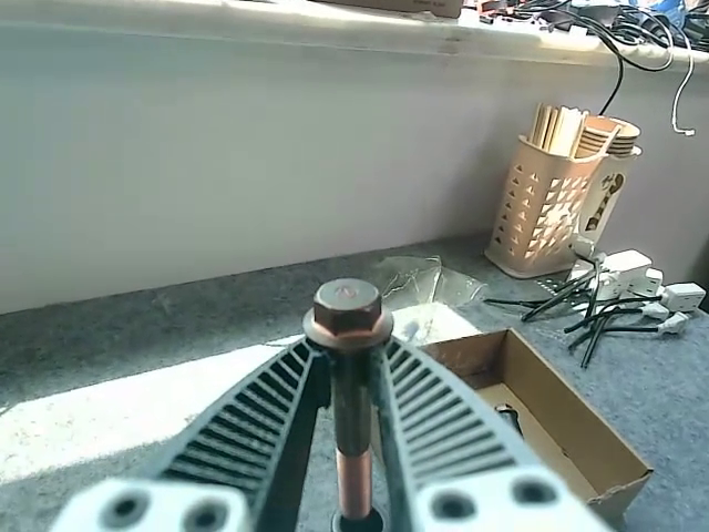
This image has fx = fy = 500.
Of the bolt at pixel (x=348, y=314) and pixel (x=271, y=457), the more remote from the camera is the bolt at pixel (x=348, y=314).
Of pixel (x=430, y=507) and pixel (x=3, y=294), the more remote from the camera is pixel (x=3, y=294).
Of pixel (x=95, y=241) and pixel (x=572, y=60), the more remote from the camera is pixel (x=572, y=60).
The estimated depth of pixel (x=215, y=355) from the camera is 43.7 cm.
In this image, the depth of pixel (x=301, y=103) is roughly 48.2 cm.
In the real scene, the bolt at pixel (x=348, y=314) and pixel (x=430, y=507) are separated by 4.9 cm, point to point.
